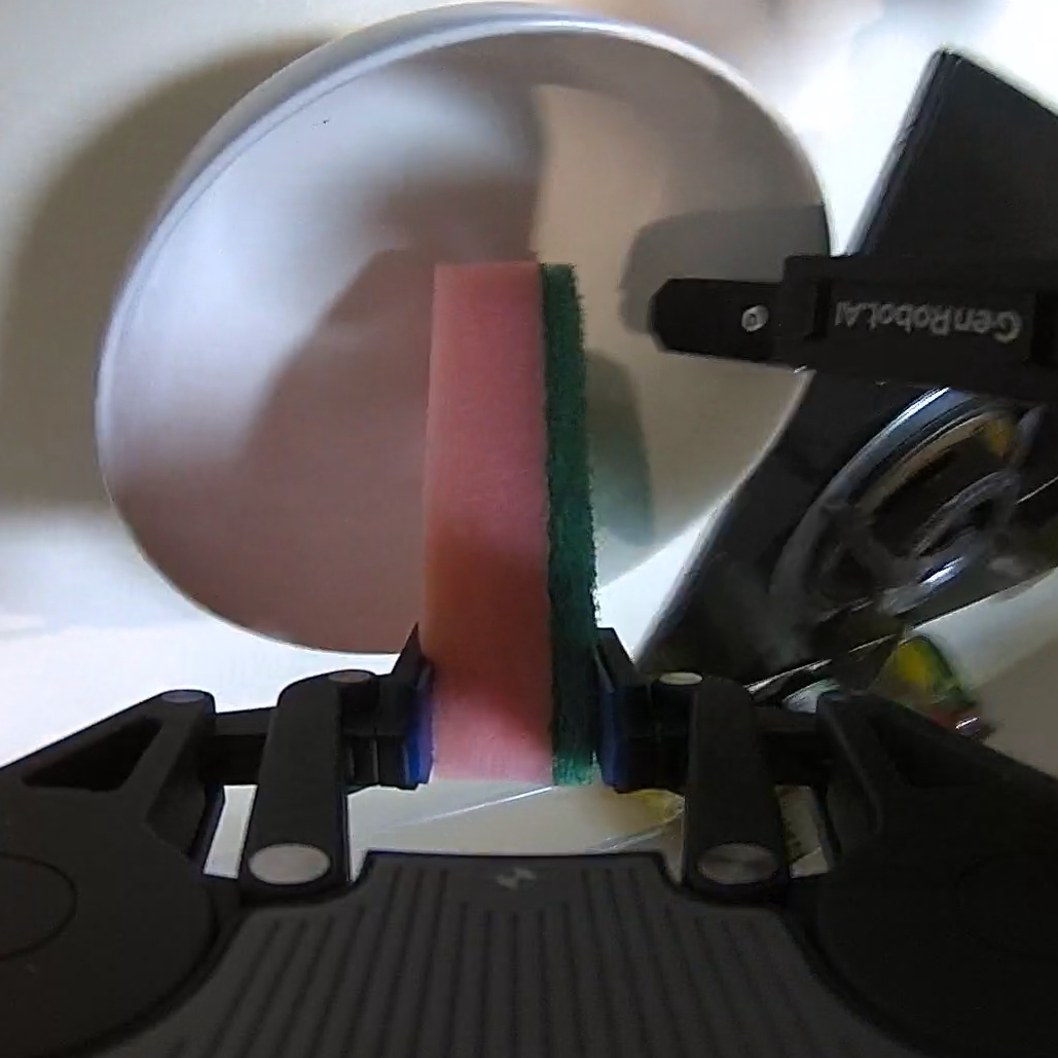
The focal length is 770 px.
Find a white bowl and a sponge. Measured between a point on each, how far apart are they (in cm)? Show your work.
White bowl: pixel (316, 298), depth ≈ 17.1 cm
Sponge: pixel (510, 614), depth ≈ 12.5 cm
Offset in the image plane ≈ 7.7 cm
Depth offset = 17.1 − 12.5 = 4.6 cm
Distance = √(offset in the image plane² + depth offset²) = √(7.7² + 4.6²) = 9.0 cm
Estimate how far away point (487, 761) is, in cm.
11.9
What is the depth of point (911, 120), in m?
0.20
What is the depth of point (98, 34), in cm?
12.3
